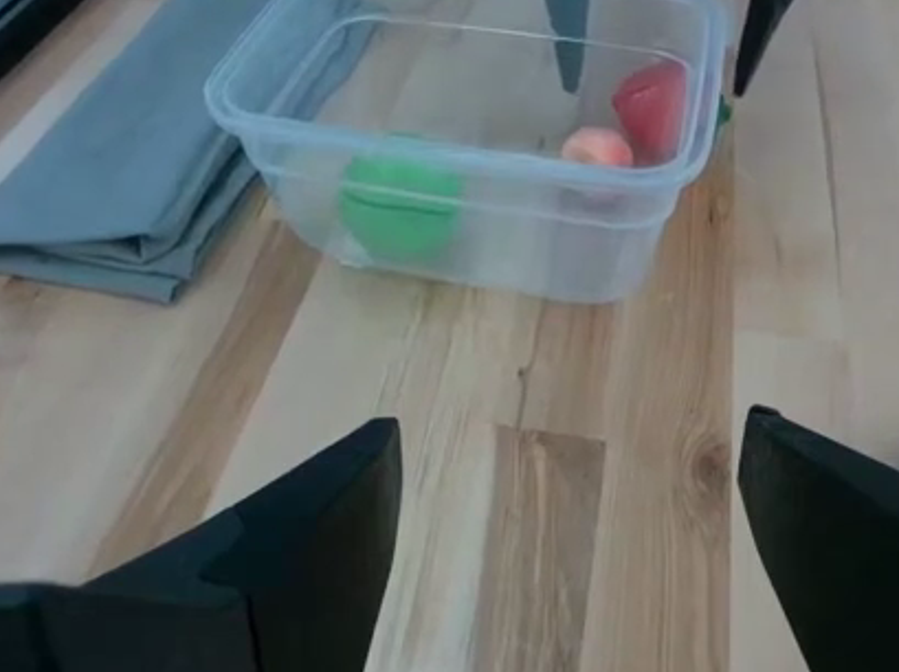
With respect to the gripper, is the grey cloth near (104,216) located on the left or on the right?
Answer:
left
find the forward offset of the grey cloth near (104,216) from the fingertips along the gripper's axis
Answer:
19.7 cm
